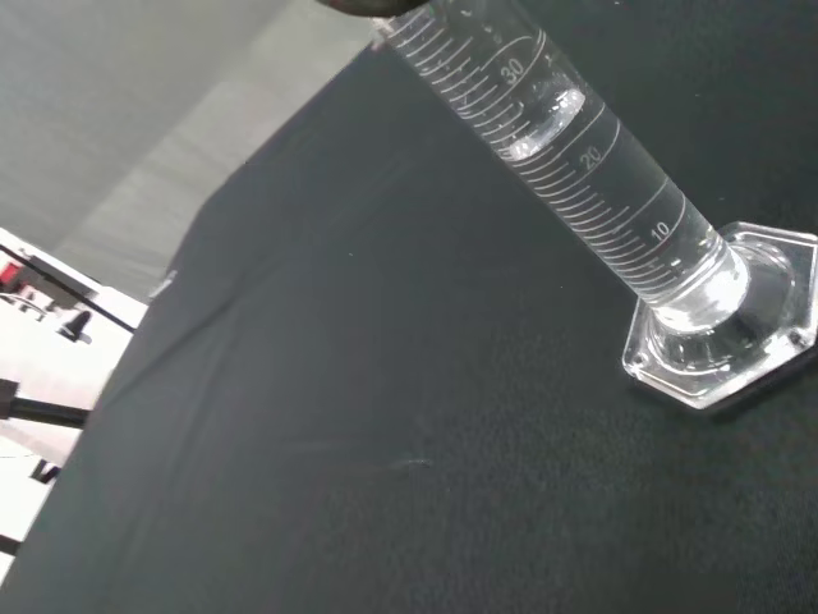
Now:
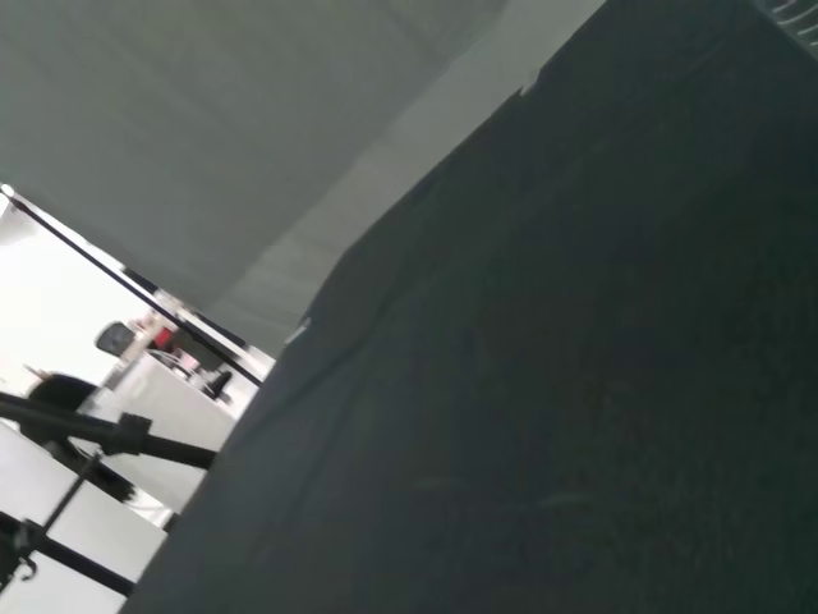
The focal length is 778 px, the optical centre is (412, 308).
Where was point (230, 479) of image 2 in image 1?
[105, 438]
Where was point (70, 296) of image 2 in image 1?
out of view
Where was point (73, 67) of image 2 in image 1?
out of view
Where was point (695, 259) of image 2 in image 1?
[513, 248]
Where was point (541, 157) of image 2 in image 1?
[391, 125]
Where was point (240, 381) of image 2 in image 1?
[101, 321]
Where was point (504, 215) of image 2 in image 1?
[359, 182]
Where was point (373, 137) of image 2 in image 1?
[228, 68]
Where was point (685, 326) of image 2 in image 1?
[502, 310]
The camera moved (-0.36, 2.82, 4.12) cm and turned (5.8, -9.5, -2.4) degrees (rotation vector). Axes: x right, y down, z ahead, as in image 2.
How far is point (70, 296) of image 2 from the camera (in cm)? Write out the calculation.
Match in image 1: out of view, so can't triangulate
Depth by eye ≈ 626.1 cm
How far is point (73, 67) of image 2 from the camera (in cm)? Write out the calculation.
Match in image 1: out of view, so can't triangulate
Depth by eye ≈ 168.7 cm
